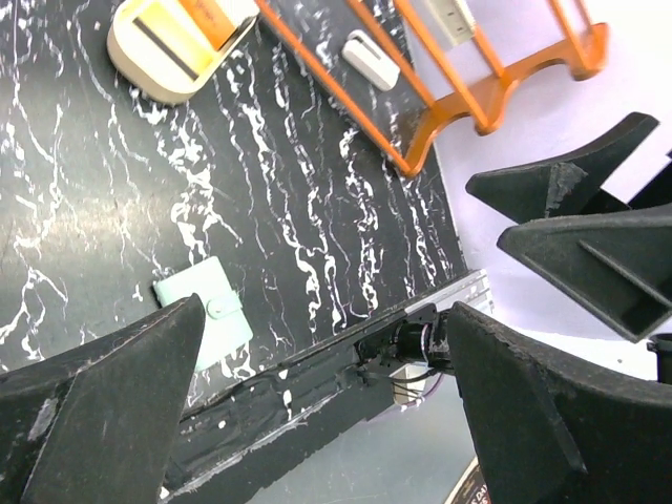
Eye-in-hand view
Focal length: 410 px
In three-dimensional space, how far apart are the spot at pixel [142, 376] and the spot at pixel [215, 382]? Approx. 15.1 inches.
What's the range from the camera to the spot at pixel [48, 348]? Approx. 14.3 inches.
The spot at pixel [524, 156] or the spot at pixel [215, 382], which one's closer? The spot at pixel [215, 382].
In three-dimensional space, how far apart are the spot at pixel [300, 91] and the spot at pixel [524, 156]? Approx. 16.4 inches.
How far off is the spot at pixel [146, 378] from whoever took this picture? Approx. 4.1 inches.
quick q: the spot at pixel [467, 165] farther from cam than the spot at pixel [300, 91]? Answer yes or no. Yes.
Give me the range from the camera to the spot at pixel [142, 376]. Approx. 4.0 inches.
